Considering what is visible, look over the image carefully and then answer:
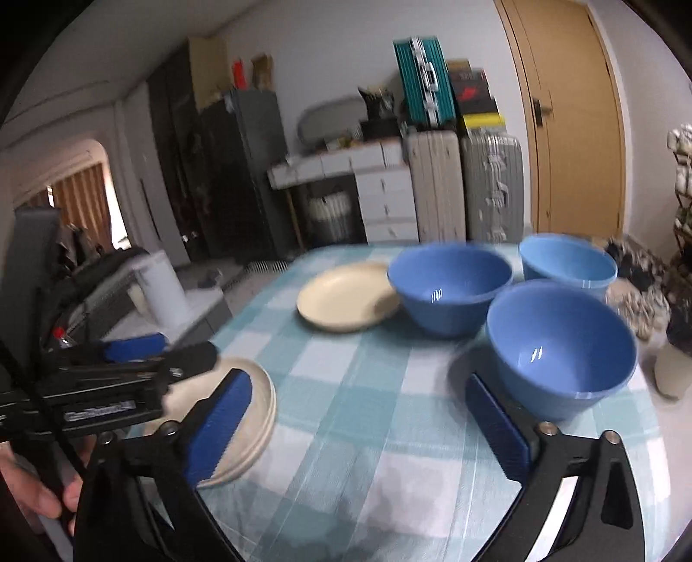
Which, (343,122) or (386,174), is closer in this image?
(386,174)

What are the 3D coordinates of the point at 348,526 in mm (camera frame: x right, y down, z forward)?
(-8, 185, 157)

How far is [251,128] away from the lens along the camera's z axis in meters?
1.50

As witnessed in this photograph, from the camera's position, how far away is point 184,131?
1.59 meters

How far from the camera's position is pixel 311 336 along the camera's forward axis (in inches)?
15.32

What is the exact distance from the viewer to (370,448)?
22.2 cm

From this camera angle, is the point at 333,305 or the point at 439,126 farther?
the point at 439,126

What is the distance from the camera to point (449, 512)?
0.15m

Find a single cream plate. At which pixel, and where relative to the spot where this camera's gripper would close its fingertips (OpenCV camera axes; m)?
[346,298], offset (-0.021, -0.037, 0.334)

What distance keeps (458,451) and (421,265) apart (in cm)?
26.4

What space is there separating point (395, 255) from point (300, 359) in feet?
1.12

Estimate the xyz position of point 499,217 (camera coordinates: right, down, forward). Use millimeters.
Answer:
(795, -461, 1293)

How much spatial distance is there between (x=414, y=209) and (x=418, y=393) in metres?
1.39

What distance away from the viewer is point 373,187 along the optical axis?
58.56 inches

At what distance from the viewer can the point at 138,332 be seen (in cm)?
69.9

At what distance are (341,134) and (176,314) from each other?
5.496 feet

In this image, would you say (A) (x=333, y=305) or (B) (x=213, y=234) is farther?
(B) (x=213, y=234)

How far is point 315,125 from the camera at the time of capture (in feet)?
5.59
